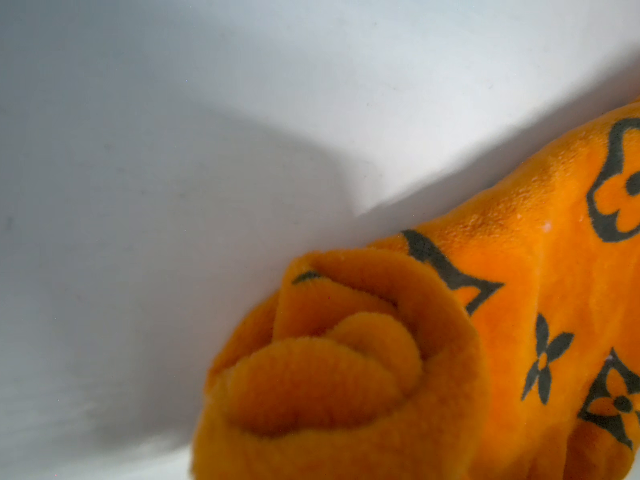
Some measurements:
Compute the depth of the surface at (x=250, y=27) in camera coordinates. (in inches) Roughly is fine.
around 3 inches
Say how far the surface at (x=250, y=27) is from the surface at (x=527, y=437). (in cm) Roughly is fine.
around 21 centimetres
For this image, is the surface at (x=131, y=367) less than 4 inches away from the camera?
yes
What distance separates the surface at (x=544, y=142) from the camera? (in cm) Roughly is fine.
around 13 centimetres
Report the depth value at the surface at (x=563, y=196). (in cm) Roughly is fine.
around 10 centimetres
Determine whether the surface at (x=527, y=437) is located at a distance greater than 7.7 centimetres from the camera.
yes
